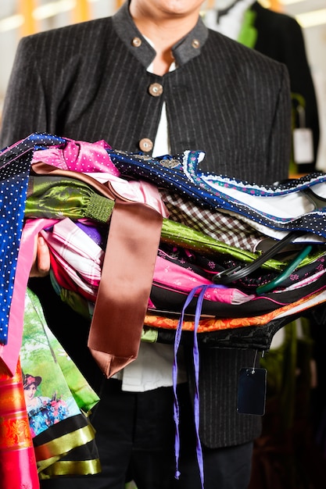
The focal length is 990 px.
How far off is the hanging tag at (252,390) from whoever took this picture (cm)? 147
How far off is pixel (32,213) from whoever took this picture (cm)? 132
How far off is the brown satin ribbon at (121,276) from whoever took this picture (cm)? 133
